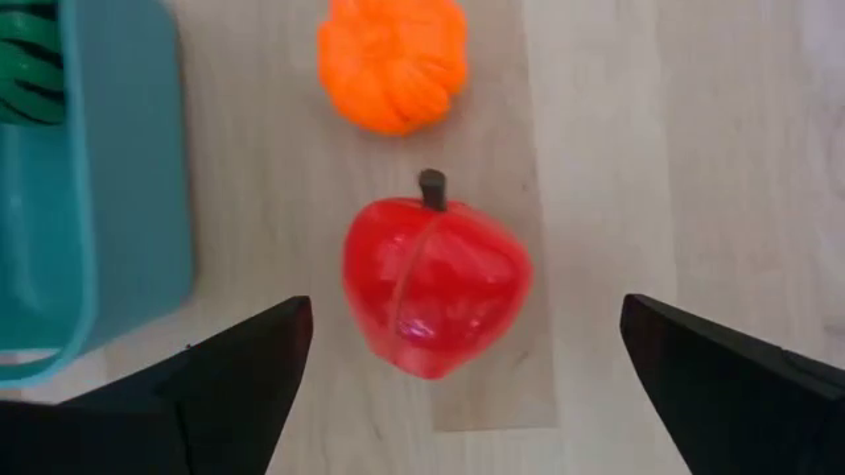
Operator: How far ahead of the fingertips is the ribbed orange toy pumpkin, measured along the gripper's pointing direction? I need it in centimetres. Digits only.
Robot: 4.3
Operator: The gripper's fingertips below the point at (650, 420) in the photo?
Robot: no
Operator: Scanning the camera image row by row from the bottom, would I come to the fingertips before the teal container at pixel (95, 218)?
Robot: yes
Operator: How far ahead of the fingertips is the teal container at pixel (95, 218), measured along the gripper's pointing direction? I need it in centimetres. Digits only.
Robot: 2.2
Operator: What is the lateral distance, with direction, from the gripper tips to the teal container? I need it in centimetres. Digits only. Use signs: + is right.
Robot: -10.7
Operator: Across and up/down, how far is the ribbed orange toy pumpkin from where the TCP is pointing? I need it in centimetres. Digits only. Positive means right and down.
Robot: (-2.0, -6.7)
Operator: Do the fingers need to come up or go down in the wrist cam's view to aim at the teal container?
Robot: up
